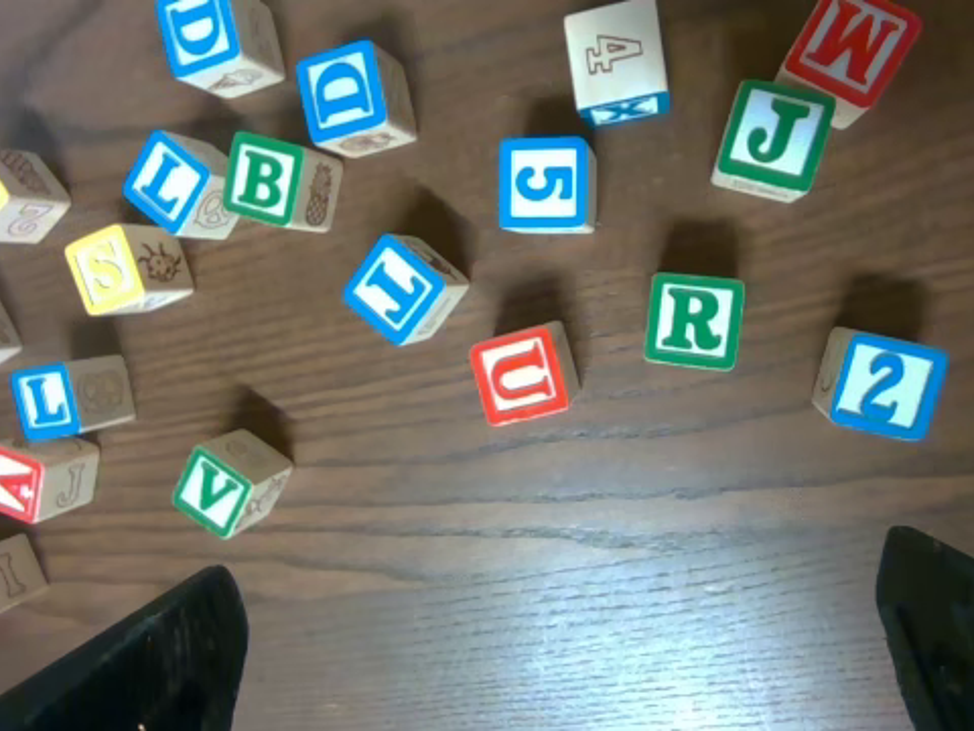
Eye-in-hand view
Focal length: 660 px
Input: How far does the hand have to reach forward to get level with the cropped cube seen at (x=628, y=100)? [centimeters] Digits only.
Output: 15.9
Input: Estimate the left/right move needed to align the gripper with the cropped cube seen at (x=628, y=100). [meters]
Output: right by 0.028
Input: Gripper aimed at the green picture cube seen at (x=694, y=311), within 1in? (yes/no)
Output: no
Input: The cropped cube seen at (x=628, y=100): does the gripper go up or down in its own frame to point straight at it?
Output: up
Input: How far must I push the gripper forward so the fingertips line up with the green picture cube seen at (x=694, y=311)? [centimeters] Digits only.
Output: 13.3
